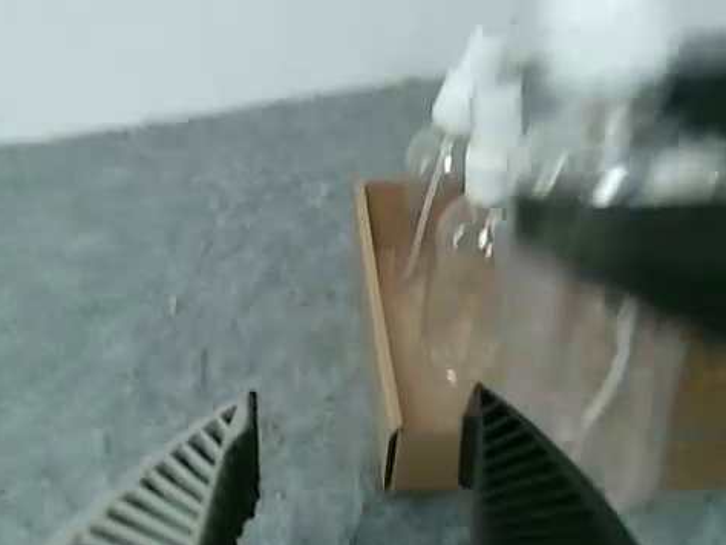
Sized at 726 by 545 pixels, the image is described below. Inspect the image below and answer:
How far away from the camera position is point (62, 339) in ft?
1.138

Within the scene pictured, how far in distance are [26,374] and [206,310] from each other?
9.2 centimetres

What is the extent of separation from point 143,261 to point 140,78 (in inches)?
6.93

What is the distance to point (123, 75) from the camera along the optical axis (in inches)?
19.64

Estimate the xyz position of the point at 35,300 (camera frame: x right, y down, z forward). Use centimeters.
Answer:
(-17.7, 1.5, 36.8)

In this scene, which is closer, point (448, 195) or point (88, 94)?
point (448, 195)

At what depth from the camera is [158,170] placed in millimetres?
455

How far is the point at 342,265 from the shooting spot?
0.380 meters

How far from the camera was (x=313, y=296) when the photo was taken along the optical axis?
0.367 metres

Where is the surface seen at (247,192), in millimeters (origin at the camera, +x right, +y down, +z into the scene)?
(-74, -51, 439)

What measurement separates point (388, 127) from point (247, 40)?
12.1cm

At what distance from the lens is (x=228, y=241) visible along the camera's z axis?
403 millimetres

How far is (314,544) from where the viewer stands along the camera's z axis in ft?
0.884

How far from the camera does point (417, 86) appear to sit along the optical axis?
0.519 m

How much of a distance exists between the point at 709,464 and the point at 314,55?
1.251 feet

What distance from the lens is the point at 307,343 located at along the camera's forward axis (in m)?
0.342

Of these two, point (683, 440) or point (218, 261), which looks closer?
point (683, 440)

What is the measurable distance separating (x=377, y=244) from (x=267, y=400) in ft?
0.385

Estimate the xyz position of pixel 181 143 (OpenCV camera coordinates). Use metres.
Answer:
(-0.126, -0.089, 0.477)

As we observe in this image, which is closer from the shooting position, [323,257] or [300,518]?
[300,518]

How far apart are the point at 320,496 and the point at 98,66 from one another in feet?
1.173
